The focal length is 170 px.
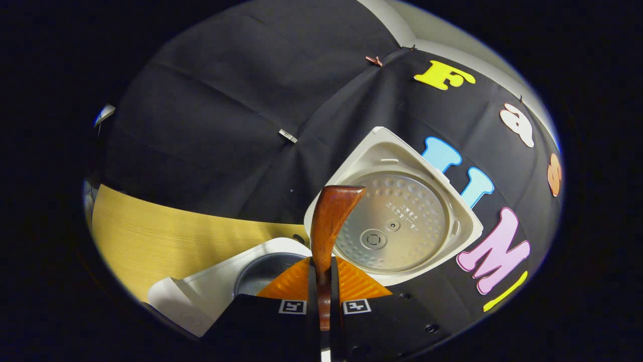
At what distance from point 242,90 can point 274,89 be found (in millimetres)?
178

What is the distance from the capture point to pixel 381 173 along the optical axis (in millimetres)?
215

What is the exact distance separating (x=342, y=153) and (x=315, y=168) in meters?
0.14

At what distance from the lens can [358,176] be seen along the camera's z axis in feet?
0.76

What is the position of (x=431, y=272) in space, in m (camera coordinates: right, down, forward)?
(0.392, 0.364, 0.392)

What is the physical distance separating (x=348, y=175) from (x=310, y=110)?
61.4 centimetres

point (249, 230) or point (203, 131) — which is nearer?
point (249, 230)

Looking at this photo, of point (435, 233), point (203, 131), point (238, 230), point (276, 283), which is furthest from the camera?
point (203, 131)

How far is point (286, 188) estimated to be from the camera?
74.7 cm

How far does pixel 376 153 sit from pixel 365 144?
0.070 feet

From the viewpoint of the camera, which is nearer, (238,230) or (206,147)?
(238,230)

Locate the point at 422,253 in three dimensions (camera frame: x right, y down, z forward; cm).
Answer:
(15.5, 12.3, 19.2)

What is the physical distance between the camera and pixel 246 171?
0.82 meters

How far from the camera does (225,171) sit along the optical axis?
81.2cm

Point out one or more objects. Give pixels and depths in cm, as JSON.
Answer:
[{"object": "wooden spoon", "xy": [329, 216], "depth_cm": 10.2}]

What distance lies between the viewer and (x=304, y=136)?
710mm

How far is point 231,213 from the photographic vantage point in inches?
33.81

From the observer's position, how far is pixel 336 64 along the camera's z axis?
2.049 feet
